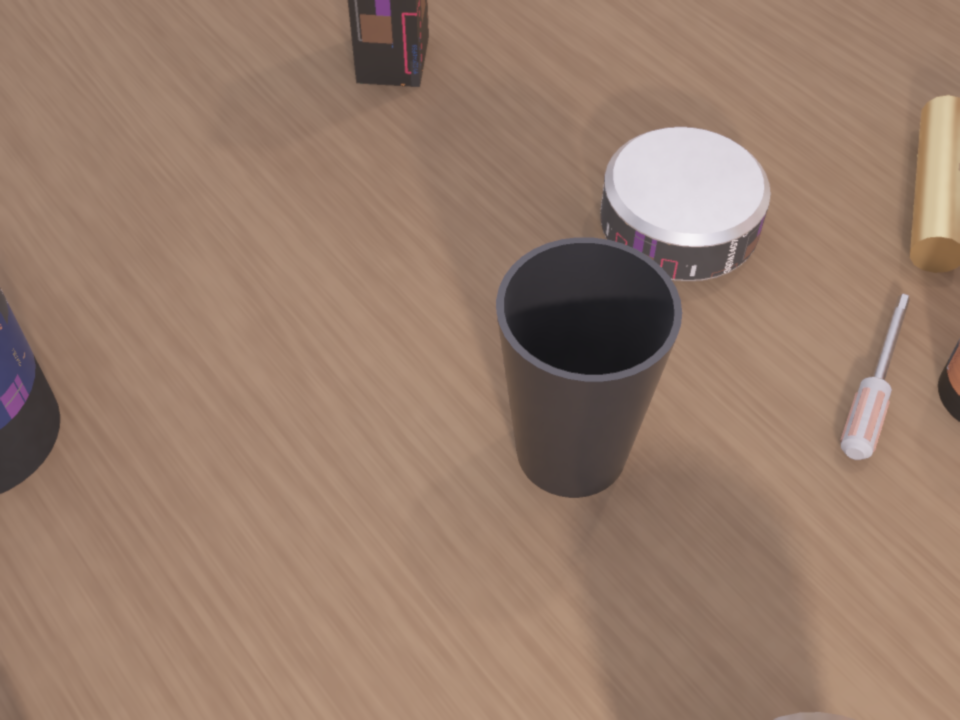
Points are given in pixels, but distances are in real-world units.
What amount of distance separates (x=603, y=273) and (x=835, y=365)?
0.503 feet

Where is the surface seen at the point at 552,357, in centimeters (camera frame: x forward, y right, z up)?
(53.1, 3.3, 0.1)

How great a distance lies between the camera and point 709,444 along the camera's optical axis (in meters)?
0.550

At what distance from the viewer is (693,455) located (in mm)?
547

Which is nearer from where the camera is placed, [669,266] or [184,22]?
[669,266]

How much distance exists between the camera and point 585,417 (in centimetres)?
46.7

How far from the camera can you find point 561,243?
483mm

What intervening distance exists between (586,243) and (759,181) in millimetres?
162

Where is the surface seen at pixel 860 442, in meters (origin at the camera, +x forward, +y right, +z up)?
(0.535, 0.172, -0.037)

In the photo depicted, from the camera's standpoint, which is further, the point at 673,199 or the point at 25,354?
the point at 673,199

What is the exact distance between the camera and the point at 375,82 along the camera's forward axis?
69.8 centimetres

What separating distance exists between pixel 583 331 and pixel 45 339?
270mm

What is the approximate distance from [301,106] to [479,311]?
18.6cm

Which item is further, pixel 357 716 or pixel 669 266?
pixel 669 266

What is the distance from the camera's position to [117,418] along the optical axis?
55.8 centimetres

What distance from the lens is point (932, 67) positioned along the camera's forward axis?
71.1cm

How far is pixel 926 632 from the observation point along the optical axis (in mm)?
495
